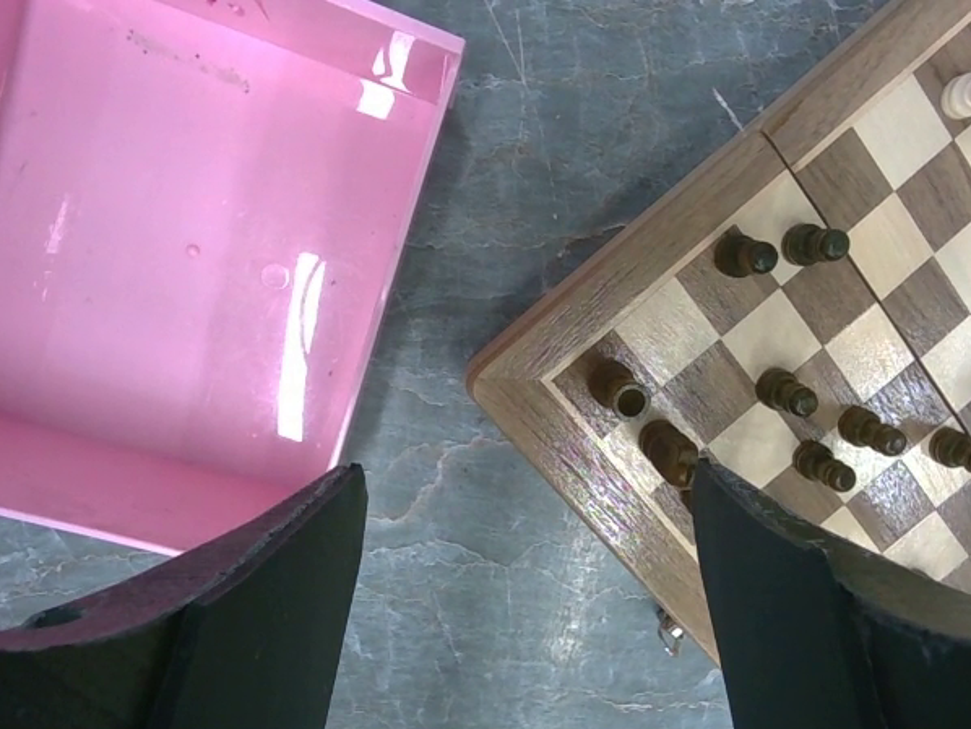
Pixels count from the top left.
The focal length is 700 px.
> Bucketing x into two bins where bin 0 is the left half, which does the part of the board seen at 924,325 fall in, column 1 or column 0?
column 1
> If the gripper moves left in the camera's view, relative to the dark pawn seen at 820,466 is it heading away from it or toward it?
away from it
> To move the board seen at 924,325 closer to the middle of the picture, which way would it have to go, left or right?
left
